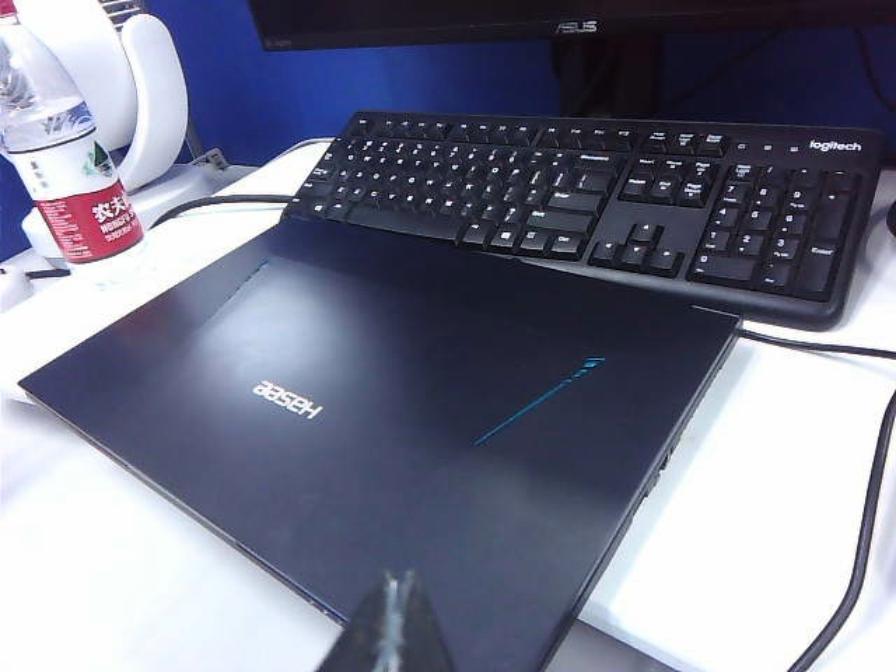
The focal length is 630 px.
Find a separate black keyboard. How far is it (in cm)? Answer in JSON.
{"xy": [738, 217], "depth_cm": 39.9}
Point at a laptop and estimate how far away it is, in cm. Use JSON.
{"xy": [366, 402], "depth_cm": 32.6}
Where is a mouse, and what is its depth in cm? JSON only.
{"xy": [17, 287], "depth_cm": 60.7}
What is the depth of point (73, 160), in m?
0.461
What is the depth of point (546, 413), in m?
0.301
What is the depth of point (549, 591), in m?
0.230
